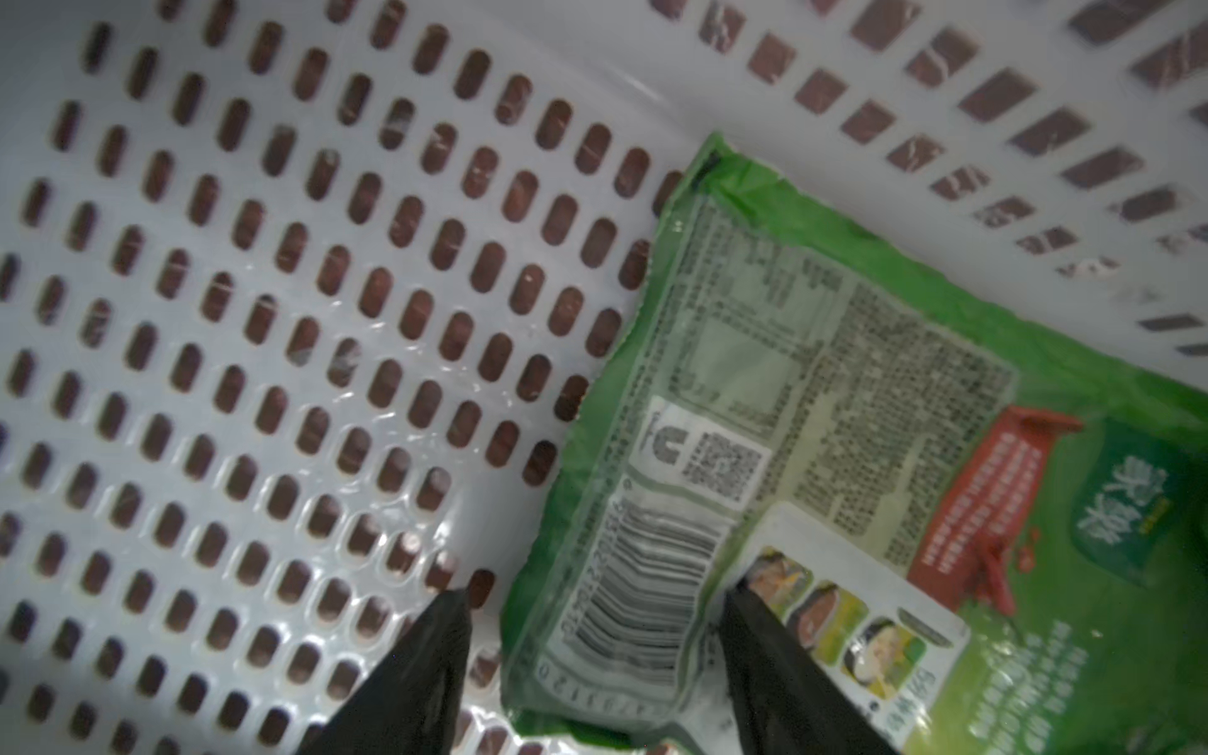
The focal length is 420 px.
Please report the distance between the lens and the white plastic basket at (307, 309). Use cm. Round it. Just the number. 9
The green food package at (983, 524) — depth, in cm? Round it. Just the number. 10
